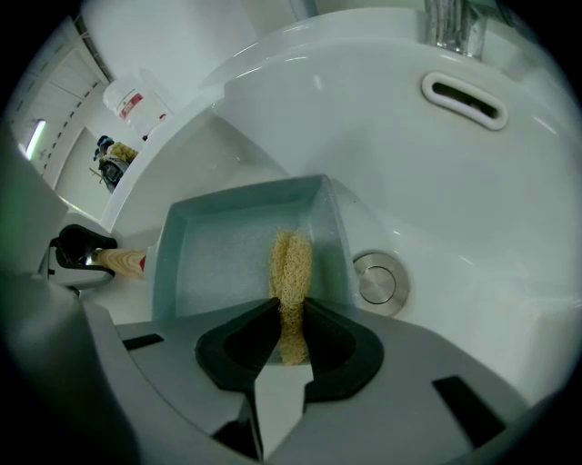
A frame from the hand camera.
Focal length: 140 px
Query: Which object, the yellow loofah scrubber seen at x=291, y=272 or the square teal pan seen at x=244, y=253, has more distance to the camera?
A: the yellow loofah scrubber
B: the square teal pan
Result: B: the square teal pan
Query: Which object lies further away from the lens, point x=391, y=165 or the round drain seen at x=380, y=279?
A: point x=391, y=165
B: the round drain seen at x=380, y=279
Result: B: the round drain seen at x=380, y=279
Query: How far is the square teal pan seen at x=244, y=253 located from the round drain seen at x=380, y=279?
A: 148 mm
B: 317 mm
C: 69 mm
D: 32 mm
Result: A: 148 mm
Query: Looking at this photo, what's the depth of point x=229, y=277?
A: 219 mm
B: 335 mm
C: 93 mm
D: 143 mm
Result: D: 143 mm
Query: From this vantage point, how far off is point x=202, y=130?
A: 79 mm
B: 335 mm
C: 163 mm
Result: C: 163 mm
